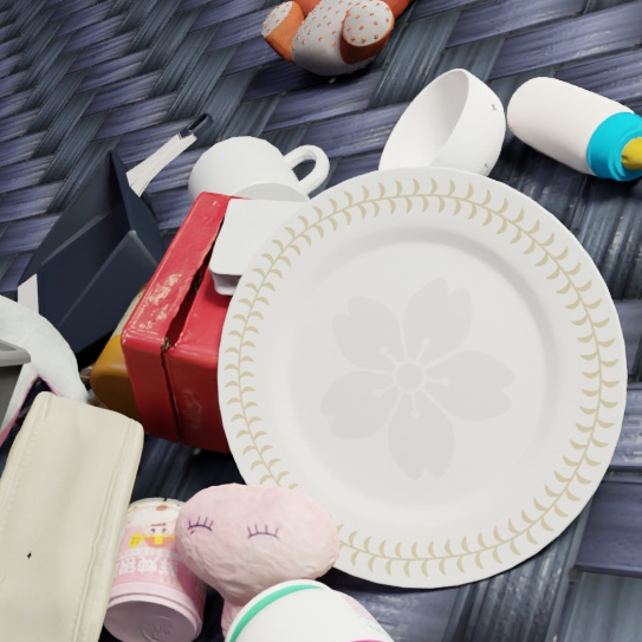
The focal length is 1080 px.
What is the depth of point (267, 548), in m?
0.62
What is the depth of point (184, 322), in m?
0.74
